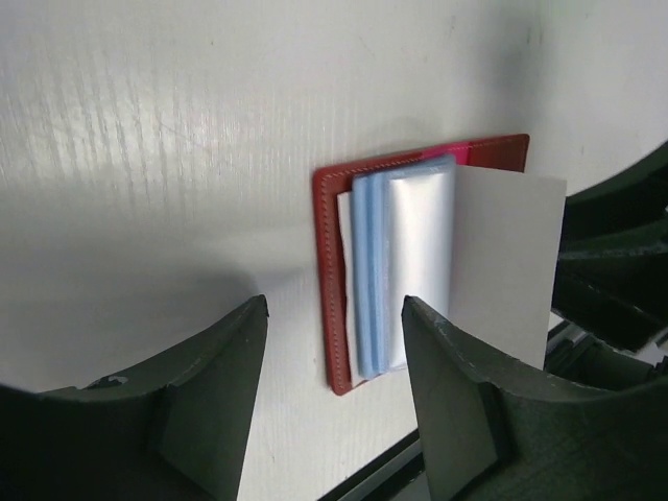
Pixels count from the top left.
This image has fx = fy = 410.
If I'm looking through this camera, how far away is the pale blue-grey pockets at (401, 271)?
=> 0.182 meters
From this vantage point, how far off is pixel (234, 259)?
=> 0.136 meters
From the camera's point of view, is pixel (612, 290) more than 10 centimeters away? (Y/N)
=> Y
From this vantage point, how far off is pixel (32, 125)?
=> 0.093 meters
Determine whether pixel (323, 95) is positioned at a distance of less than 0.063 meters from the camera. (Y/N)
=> N
